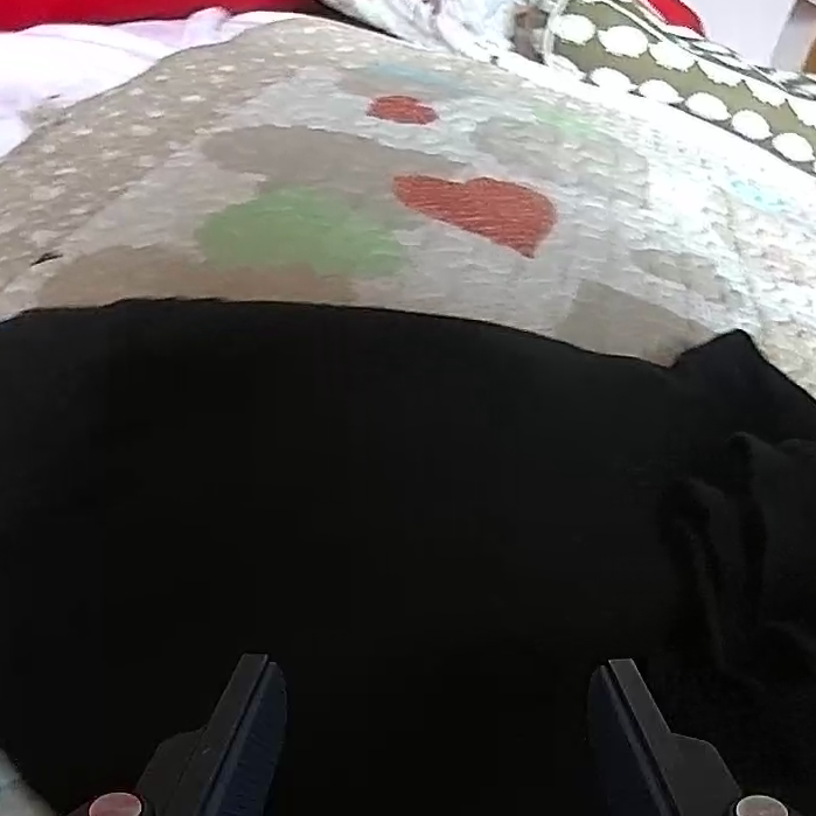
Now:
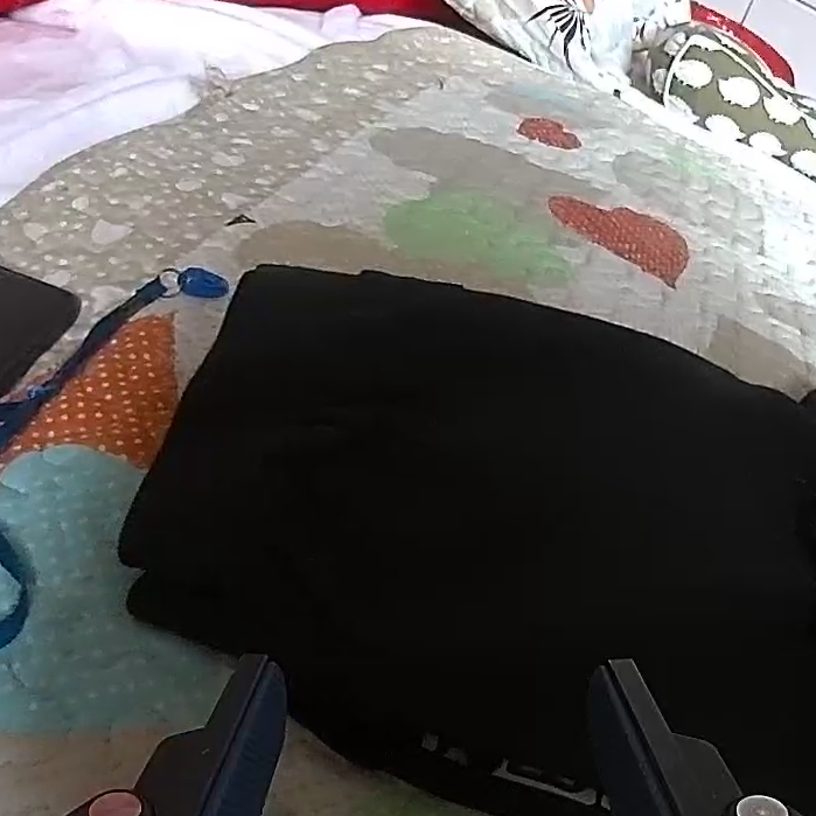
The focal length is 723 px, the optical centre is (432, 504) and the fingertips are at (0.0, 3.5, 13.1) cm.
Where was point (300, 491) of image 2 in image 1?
[22, 558]
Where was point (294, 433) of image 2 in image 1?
[19, 496]
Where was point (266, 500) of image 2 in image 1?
out of view
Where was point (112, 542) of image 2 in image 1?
out of view
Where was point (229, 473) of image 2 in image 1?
out of view
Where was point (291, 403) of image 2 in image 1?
[20, 462]
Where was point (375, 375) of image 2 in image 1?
[109, 418]
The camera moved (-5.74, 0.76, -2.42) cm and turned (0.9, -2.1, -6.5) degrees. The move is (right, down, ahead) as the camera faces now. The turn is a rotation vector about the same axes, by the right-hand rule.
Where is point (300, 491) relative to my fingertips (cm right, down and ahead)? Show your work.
In image 1: (22, 558)
Lens distortion: too large to triangulate
Depth by eye ~ 17.3 cm
Right of the camera = (x - centre x) * depth / focal length = (300 - 432) * 17.3 / 723 = -3.2 cm
Down from the camera = (y - centre y) * depth / focal length = (491 - 504) * 17.3 / 723 = -0.3 cm
From the fingertips = (right, down, depth) - fingertips = (-3.2, -0.3, 17.3) - (0.0, 3.5, 13.1) = (-3.2, -3.8, 4.2) cm
Between the fingers? no
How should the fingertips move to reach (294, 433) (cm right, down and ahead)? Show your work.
In image 1: (19, 496)
Lens distortion: too large to triangulate
Depth by eye ~ 18.1 cm
Right of the camera = (x - centre x) * depth / focal length = (294 - 432) * 18.1 / 723 = -3.5 cm
Down from the camera = (y - centre y) * depth / focal length = (433 - 504) * 18.1 / 723 = -1.8 cm
From the fingertips = (right, down, depth) - fingertips = (-3.5, -1.8, 18.1) - (0.0, 3.5, 13.1) = (-3.5, -5.3, 5.0) cm
Between the fingers? no
